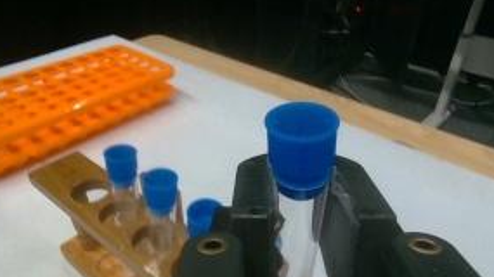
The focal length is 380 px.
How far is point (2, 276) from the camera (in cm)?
27.6
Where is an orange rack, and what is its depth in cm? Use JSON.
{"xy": [7, 120], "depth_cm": 36.2}
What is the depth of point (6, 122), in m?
0.361
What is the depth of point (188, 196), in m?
0.352
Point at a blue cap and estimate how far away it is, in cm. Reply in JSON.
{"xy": [302, 122], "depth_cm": 7.0}
